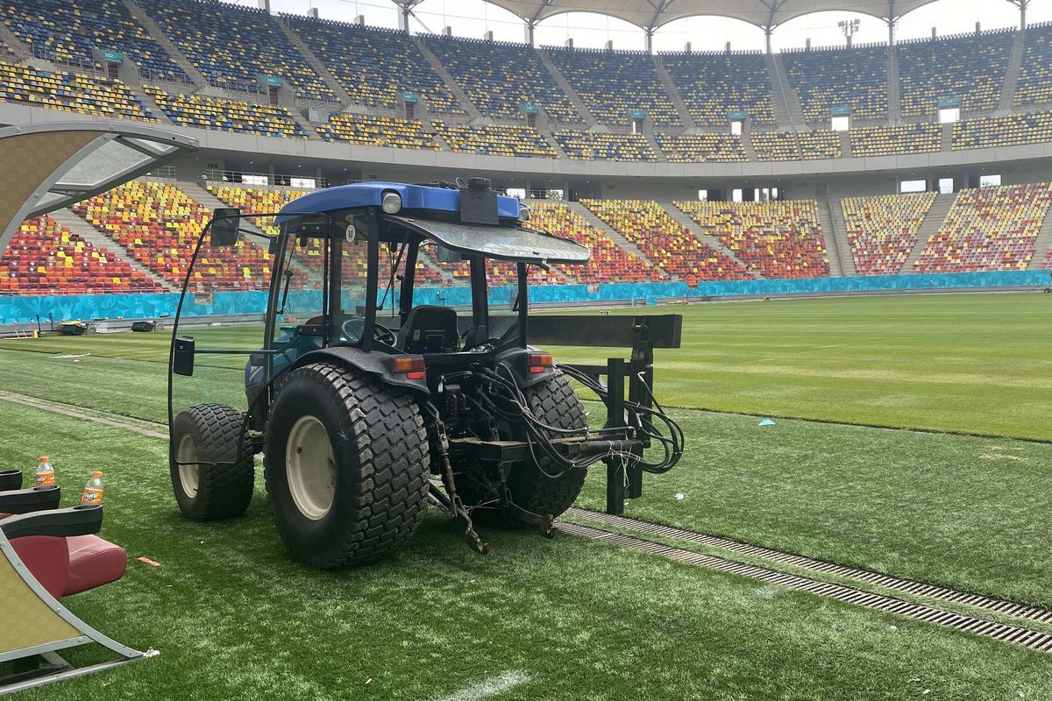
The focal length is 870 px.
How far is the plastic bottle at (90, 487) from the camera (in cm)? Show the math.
Endpoints: (99, 470), (90, 505)
True size ~ 18.8 cm
Size in the image = sqrt((99 - 90)**2 + (505 - 470)**2) = 36 px
Depth = focal length * true size / size in the image = 870 * 18.8 / 36 = 454.3 cm
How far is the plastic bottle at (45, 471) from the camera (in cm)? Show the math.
Endpoints: (44, 455), (45, 487)
True size ~ 16.7 cm
Size in the image = sqrt((45 - 44)**2 + (487 - 455)**2) = 32 px
Depth = focal length * true size / size in the image = 870 * 16.7 / 32 = 454.0 cm
